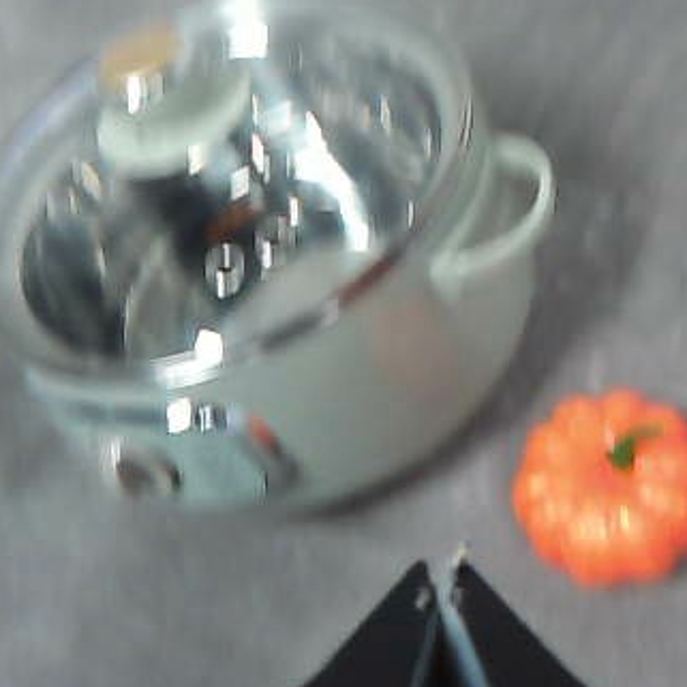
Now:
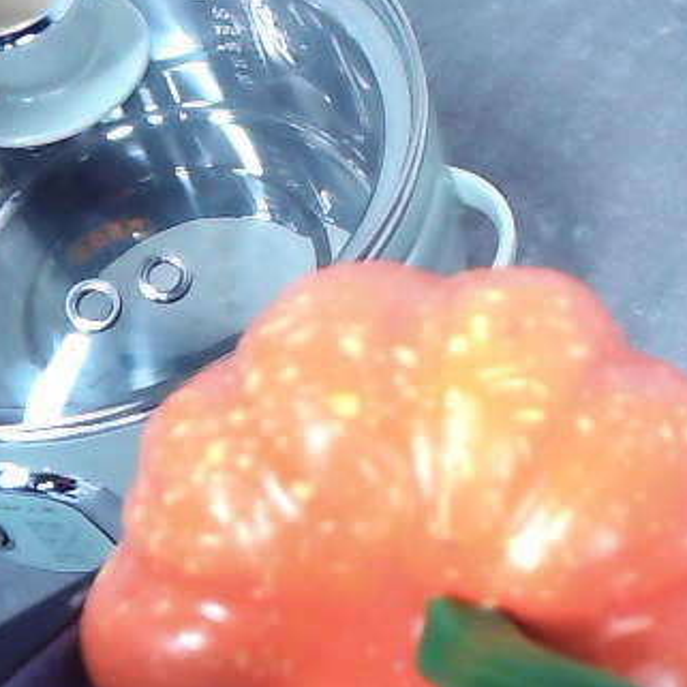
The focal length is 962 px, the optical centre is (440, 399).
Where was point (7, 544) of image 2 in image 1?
[178, 480]
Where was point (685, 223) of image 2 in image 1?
out of view
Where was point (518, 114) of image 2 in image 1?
[570, 120]
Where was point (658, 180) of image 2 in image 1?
out of view
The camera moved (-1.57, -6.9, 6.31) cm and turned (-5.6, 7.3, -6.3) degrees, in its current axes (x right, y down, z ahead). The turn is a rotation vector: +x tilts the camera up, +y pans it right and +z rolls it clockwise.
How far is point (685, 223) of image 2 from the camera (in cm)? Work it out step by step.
Match in image 1: out of view, so can't triangulate
Depth by eye ≈ 46.1 cm
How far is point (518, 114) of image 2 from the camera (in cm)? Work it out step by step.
Match in image 1: (570, 120)
Lens distortion: small
Corrected for the turn = (570, 120) rotated by (5.6, -7.3, 6.3) degrees = (485, 28)
Disparity in y = 28 - 114 = -86 px
Pixels from centre = 28 - 399 = -371 px
Depth = (focal length · move down - pixels from centre · move ahead) / disparity = (962 · (-6.9) - (-371) · 6.31) / (-86) = (-6637.8 - (-2341.01)) / (-86) = -4296.79 / (-86) = 50.0 cm
